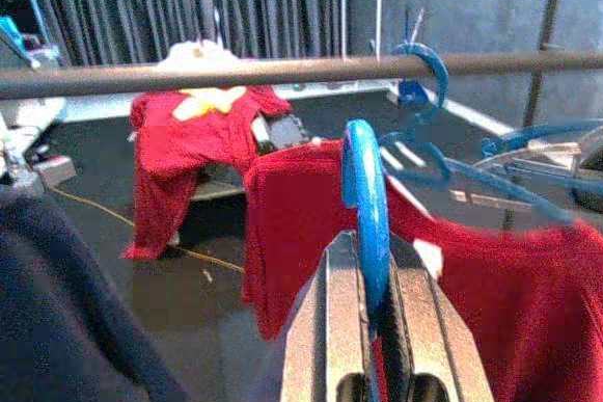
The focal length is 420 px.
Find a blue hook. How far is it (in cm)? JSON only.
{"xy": [363, 182], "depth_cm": 8.5}
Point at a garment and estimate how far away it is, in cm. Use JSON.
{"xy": [77, 358], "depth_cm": 42.5}
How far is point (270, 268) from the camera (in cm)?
48.7
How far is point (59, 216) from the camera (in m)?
0.418
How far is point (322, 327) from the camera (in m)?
0.074
